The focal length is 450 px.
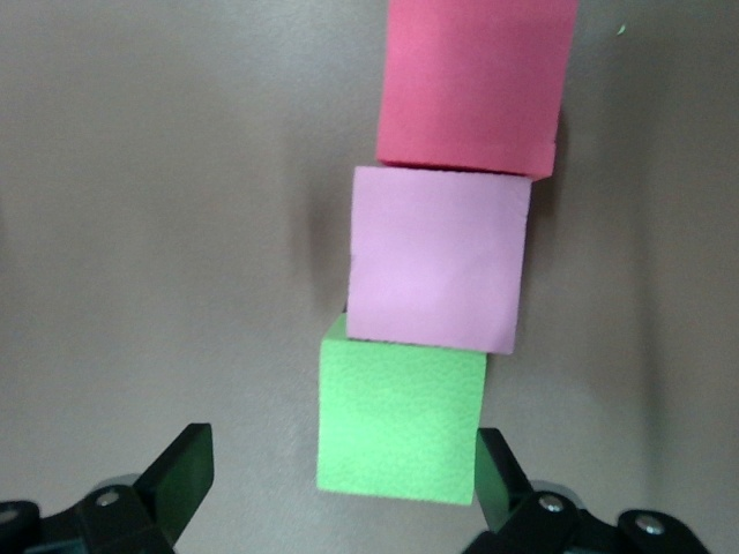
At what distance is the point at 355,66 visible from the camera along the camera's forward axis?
0.202 m

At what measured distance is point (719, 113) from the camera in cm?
19.3

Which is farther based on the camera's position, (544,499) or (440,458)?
(440,458)

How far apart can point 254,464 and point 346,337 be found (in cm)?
11.7

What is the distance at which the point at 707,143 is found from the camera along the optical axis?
0.639 ft

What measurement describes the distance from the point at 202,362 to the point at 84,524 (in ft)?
0.441

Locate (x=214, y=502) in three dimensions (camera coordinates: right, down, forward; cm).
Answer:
(-8.7, 12.1, 24.3)

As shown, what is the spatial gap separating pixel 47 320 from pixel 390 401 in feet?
0.629

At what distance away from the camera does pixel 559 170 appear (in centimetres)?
20.2

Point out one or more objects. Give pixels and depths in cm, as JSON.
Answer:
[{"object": "pink block", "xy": [434, 256], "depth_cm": 15.7}, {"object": "green block", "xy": [400, 421], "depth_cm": 16.5}]

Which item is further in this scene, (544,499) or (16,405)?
(16,405)

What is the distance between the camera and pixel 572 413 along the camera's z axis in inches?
8.60

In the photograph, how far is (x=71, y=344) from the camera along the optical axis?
23.4cm

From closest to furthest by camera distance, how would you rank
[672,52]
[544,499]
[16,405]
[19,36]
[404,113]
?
[544,499], [404,113], [672,52], [19,36], [16,405]

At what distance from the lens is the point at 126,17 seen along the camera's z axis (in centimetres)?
20.6

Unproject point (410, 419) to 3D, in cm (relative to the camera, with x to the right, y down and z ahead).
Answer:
(1.4, 5.1, 16.5)

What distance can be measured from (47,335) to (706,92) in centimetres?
33.7

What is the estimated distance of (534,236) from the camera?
20.7cm
